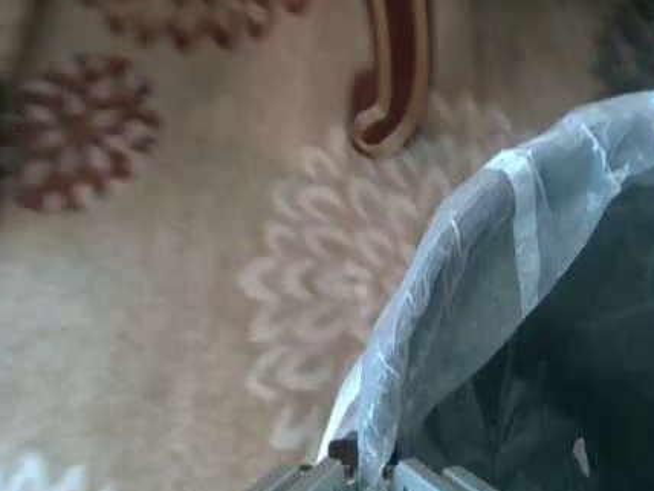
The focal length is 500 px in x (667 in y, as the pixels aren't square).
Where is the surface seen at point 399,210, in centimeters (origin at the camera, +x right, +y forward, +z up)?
(8.7, 59.6, 3.2)

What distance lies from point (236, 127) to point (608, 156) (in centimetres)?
53.8

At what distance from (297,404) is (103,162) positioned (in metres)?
0.36

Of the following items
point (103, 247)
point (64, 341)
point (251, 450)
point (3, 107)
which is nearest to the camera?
point (251, 450)

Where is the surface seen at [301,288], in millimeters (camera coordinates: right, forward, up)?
(-29, 560, -36)

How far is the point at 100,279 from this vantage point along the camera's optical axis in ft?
1.89

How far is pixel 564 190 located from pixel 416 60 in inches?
14.56

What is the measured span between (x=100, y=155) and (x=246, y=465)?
0.37m

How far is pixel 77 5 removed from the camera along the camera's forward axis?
2.532ft

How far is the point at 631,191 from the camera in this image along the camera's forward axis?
198 millimetres

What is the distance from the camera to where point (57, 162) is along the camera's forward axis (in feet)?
2.13

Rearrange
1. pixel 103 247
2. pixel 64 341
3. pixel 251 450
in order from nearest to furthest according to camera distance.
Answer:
pixel 251 450 → pixel 64 341 → pixel 103 247

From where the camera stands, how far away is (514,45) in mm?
691

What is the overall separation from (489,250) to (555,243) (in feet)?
0.09

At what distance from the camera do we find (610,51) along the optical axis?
0.68 meters

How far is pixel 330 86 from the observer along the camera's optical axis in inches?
26.80

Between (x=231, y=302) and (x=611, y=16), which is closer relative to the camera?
(x=231, y=302)

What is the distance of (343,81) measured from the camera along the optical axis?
0.68 metres

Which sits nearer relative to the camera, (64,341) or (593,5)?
(64,341)

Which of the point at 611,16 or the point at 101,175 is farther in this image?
the point at 611,16

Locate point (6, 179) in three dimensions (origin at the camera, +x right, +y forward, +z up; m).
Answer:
(-0.410, 0.641, 0.063)

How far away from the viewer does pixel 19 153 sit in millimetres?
658

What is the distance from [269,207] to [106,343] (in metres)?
0.22
